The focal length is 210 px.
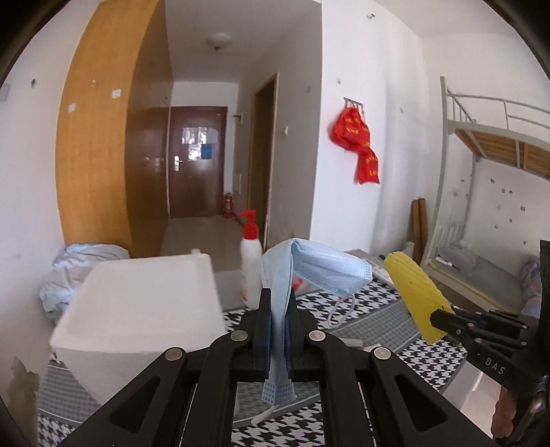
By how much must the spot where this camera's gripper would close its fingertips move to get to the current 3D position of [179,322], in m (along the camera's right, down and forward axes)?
(-0.084, 0.037, 0.028)

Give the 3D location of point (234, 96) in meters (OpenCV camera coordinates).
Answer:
(-0.771, -2.583, 3.159)

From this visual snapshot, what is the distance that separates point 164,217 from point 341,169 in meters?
2.651

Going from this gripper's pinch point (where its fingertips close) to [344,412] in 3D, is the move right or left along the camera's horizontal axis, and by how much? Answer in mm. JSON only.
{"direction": "right", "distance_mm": 18}

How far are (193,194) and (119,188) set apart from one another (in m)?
2.616

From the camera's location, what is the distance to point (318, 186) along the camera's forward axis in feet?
4.751

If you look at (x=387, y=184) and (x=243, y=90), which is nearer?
(x=387, y=184)

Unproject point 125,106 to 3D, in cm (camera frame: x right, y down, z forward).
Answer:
(-91.6, -80.7, 84.2)

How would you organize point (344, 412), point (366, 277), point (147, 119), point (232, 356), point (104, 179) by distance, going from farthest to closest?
point (147, 119) → point (104, 179) → point (366, 277) → point (232, 356) → point (344, 412)

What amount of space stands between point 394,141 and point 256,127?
173.3 centimetres

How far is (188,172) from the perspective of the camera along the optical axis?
3.363 meters

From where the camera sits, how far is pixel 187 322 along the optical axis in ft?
0.527

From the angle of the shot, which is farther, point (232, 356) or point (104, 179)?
point (104, 179)

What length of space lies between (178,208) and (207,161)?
0.999m

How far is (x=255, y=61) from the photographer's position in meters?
2.226

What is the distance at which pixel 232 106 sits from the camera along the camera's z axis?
10.567ft

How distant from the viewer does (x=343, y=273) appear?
129 millimetres

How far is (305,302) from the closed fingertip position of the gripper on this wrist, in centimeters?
34.4

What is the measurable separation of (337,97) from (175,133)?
2918mm

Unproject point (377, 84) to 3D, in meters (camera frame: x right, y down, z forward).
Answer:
(0.874, -1.343, 1.321)

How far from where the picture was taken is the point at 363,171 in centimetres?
147.6

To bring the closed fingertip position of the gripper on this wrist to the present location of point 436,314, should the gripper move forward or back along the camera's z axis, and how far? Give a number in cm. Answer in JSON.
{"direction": "forward", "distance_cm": 2.2}

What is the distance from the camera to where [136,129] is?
3.792ft

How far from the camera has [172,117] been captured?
2877mm

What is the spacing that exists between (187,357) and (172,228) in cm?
339.3

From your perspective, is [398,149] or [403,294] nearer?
[403,294]

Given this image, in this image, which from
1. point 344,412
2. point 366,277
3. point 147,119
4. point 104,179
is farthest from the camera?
point 147,119
